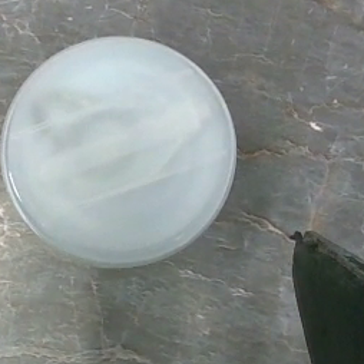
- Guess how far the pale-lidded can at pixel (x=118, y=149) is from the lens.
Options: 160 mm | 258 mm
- 160 mm
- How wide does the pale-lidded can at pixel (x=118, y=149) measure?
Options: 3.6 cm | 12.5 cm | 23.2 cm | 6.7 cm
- 6.7 cm
